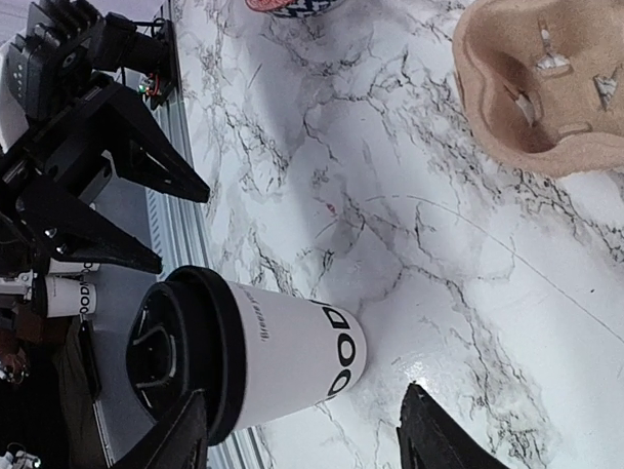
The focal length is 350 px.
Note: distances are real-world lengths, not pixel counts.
dist pixel 492,380 to pixel 213,114 = 360mm
depth at pixel 476,156 = 185mm
camera-to-pixel 390,124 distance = 224mm
Distance (pixel 390,124, pixel 317,56) = 105mm
farther-by pixel 317,56 vs pixel 492,380 = 111mm
